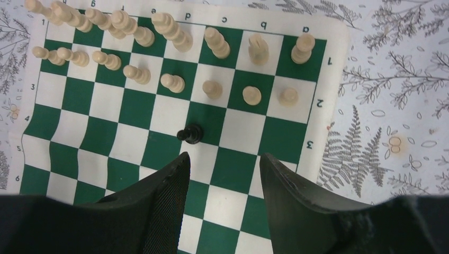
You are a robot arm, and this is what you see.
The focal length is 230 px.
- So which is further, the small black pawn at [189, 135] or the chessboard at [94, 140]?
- the chessboard
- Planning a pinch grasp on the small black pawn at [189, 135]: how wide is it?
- about 1.8 cm
